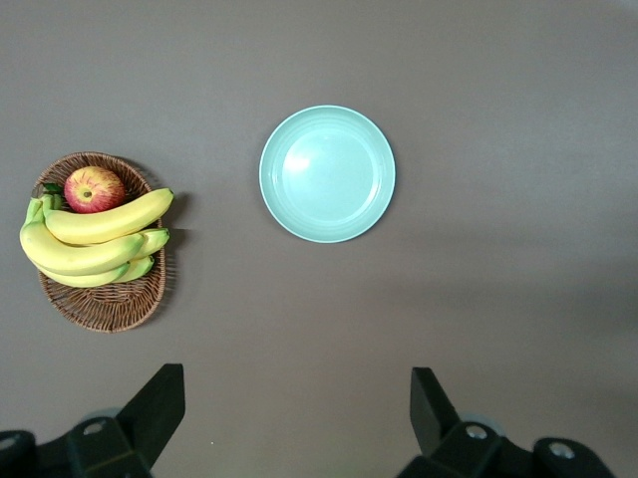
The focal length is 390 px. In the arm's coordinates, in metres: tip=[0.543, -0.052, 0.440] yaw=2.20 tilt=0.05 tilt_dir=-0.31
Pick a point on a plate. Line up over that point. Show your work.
Plate: pixel (326, 166)
Spot straight below the gripper: (326, 250)
Error right in the image: about 0.002 m
Error up in the image: about 0.127 m
Image right, in the arm's axes = (cos(yaw), sin(yaw)) = (cos(2.20), sin(2.20)) = (-0.589, 0.808)
Image up, in the arm's axes = (-sin(yaw), cos(yaw)) = (-0.808, -0.589)
Move = error right * image right + error up * image up = 0.002 * (-0.589, 0.808) + 0.127 * (-0.808, -0.589) = (-0.104, -0.073) m
Target = tip + move = (0.543, -0.052) + (-0.104, -0.073) = (0.439, -0.125) m
Distance to move = sqrt((-0.104)^2 + (-0.073)^2) = 0.127 m
Lined up before moving (within 0.02 m)? 0.127 >= 0.02, so no
